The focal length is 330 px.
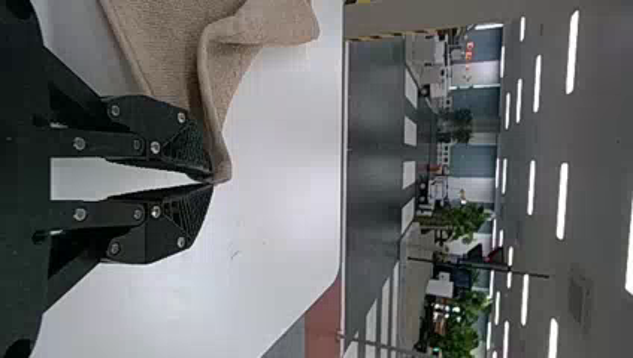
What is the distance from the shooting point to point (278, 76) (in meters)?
0.396

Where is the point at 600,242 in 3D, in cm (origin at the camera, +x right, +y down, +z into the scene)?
(350.9, 81.5, 403.2)

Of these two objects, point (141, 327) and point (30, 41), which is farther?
point (141, 327)

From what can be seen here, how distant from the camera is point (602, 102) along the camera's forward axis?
13.630ft

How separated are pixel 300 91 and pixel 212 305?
0.292 metres

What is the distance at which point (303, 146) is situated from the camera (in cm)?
46.6

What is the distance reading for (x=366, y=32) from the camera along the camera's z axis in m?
2.742

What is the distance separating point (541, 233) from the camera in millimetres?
6746

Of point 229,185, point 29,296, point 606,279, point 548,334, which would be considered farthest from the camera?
point 548,334

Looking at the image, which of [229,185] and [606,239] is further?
[606,239]

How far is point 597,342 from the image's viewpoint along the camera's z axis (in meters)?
3.983

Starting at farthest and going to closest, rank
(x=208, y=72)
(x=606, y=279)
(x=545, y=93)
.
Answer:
(x=545, y=93) → (x=606, y=279) → (x=208, y=72)

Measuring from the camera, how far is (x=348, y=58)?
322.2cm

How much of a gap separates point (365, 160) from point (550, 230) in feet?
15.162

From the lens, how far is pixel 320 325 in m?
2.760

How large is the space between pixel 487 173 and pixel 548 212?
19.767 ft

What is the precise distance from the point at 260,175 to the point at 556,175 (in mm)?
7136

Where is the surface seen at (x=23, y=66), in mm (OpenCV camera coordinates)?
(-99, -37, 107)

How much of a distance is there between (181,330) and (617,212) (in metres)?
4.845

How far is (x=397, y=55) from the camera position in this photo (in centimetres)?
568.6

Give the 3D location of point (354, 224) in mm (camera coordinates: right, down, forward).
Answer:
(365, 517, 3576)

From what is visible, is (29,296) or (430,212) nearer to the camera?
(29,296)

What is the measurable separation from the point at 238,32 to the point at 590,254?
219.85 inches
